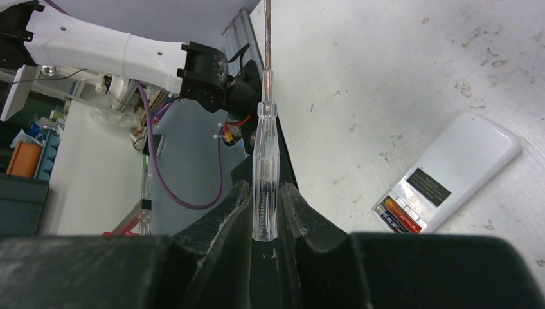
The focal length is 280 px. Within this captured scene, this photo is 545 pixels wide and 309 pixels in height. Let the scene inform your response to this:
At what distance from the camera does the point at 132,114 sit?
276.9cm

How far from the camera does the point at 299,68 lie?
0.466 meters

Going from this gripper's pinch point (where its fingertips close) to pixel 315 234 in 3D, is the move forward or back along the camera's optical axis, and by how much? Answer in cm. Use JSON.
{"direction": "back", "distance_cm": 7.1}

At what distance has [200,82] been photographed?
1.386ft

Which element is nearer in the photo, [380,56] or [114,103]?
[380,56]

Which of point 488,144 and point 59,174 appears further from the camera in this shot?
point 59,174

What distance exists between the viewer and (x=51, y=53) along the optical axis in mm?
370

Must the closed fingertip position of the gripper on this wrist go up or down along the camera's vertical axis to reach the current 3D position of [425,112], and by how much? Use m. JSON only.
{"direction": "up", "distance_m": 0.061}

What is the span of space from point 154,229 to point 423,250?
800mm

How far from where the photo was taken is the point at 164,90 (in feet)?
1.447

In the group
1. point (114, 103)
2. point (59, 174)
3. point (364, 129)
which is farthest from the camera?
point (59, 174)

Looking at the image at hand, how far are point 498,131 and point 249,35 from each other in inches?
20.28

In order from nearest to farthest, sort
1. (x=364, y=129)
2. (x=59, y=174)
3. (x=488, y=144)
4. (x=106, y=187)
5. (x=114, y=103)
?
1. (x=488, y=144)
2. (x=364, y=129)
3. (x=114, y=103)
4. (x=59, y=174)
5. (x=106, y=187)

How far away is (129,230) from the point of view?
0.846m

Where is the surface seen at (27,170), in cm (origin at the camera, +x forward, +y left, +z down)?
(209.2, 184.1, 12.4)

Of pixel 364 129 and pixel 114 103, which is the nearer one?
pixel 364 129

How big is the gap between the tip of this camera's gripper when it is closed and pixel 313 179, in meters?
0.240

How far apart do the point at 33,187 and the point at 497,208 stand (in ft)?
8.277

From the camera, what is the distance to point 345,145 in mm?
356

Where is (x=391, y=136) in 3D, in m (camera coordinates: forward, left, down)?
(0.314, -0.136, -0.020)

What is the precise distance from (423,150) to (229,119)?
378mm

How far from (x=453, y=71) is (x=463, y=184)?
0.398ft

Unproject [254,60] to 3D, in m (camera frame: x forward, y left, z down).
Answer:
(0.572, 0.033, -0.190)

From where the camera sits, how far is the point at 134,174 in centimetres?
263.1

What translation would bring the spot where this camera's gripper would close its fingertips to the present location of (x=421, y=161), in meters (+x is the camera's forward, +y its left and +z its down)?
(0.115, -0.147, -0.011)

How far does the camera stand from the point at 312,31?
464mm

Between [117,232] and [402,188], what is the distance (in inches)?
34.50
